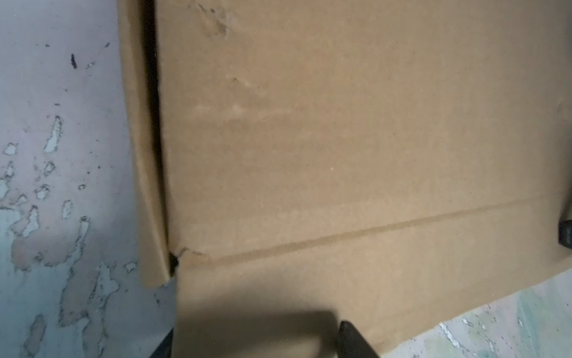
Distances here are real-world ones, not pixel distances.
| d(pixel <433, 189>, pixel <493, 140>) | 0.06 m. |
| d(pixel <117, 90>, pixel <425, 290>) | 0.17 m. |
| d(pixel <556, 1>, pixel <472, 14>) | 0.09 m. |
